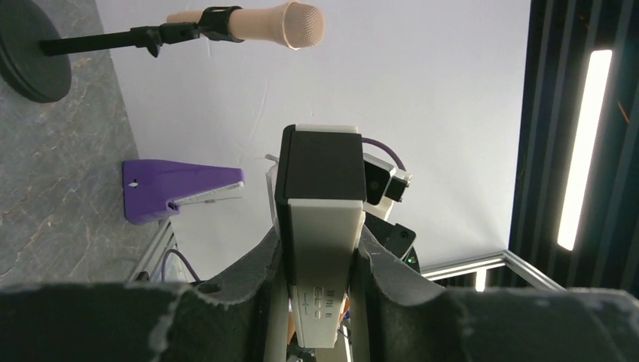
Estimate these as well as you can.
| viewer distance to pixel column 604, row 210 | 79.4 in. |
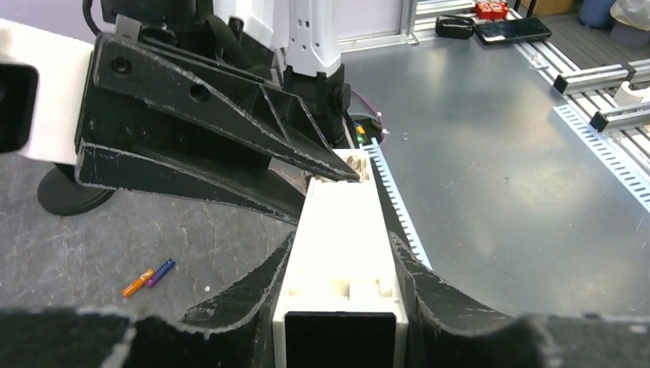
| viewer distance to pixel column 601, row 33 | 90.6 in. |
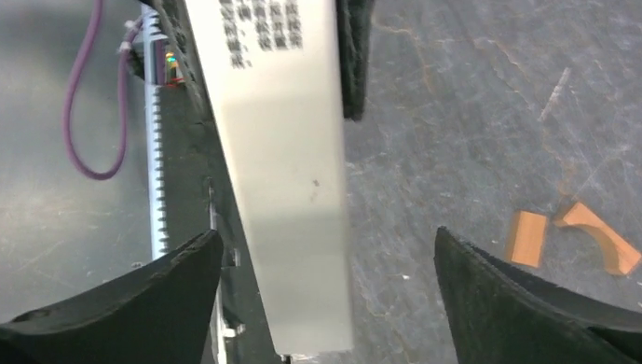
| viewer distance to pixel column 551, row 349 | 2.7 in. |
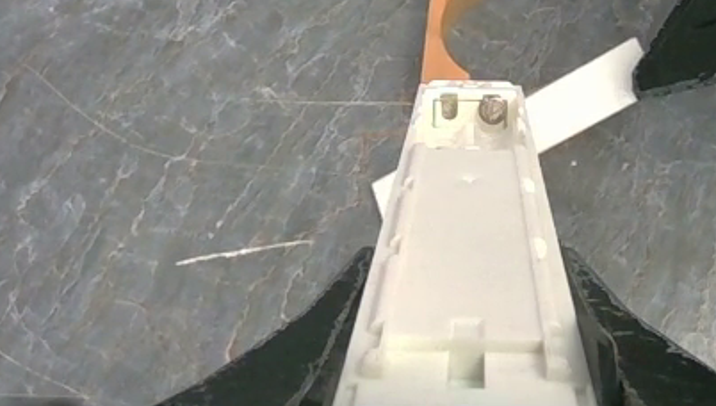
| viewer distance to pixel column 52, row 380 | 15.8 in. |
